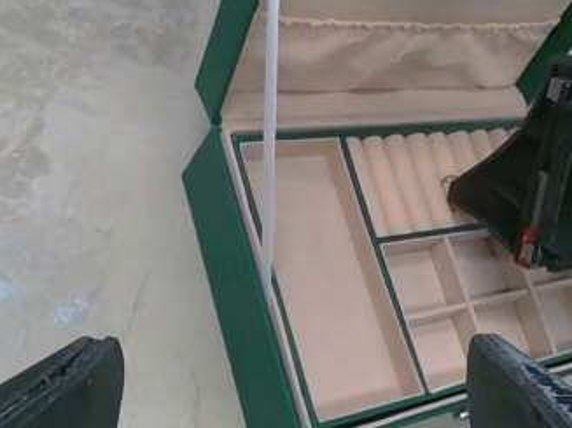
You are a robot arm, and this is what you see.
**Question:** For point (418, 88) and point (221, 100), which is farther from the camera?
**Answer:** point (418, 88)

**Question:** For point (98, 79) and point (350, 0), which is farther from the camera?
**Answer:** point (98, 79)

**Question:** For point (126, 423) and point (497, 255), which is farther from the camera?
**Answer:** point (497, 255)

**Question:** Estimate the camera's range to point (429, 364). A rough figure will do.
**Answer:** 398 mm

